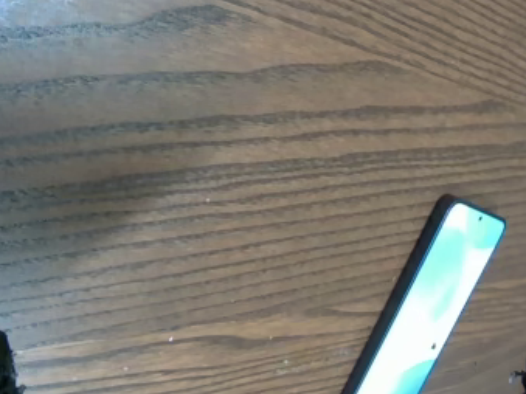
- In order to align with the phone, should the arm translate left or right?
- Right
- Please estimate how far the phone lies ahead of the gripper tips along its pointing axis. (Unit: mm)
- Approximately 171 mm
